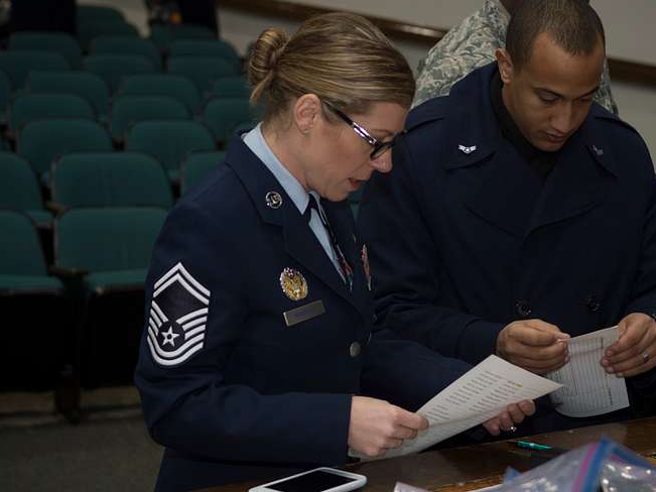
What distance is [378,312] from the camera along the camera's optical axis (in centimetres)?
246

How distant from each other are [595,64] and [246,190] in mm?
727

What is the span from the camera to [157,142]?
6829 millimetres

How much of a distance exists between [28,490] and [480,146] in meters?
2.50

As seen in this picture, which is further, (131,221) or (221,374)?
(131,221)

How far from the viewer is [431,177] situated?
96.7 inches

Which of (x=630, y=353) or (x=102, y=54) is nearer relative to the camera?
(x=630, y=353)

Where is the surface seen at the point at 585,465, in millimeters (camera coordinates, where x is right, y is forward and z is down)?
(261, 1278, 222)

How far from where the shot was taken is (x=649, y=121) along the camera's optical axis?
9.48 metres

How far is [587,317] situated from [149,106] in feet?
17.2

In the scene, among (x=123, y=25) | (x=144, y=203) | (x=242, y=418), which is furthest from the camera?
(x=123, y=25)

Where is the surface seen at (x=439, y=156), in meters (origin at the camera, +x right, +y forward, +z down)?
(0.22, 2.47, -0.17)

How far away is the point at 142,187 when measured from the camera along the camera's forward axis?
586 cm

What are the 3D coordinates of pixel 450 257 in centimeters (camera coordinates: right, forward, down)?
(24, 245, 2)

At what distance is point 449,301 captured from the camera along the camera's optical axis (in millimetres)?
2487

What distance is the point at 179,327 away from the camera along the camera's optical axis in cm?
189

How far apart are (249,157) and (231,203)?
9cm

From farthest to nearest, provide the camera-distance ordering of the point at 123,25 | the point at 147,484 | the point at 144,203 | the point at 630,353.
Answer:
the point at 123,25, the point at 144,203, the point at 147,484, the point at 630,353

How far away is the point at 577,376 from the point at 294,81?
79 centimetres

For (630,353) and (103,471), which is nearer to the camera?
(630,353)

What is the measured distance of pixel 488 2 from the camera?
10.0 feet

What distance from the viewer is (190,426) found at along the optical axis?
1.91m

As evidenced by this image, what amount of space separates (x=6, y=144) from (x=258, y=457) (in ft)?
16.3
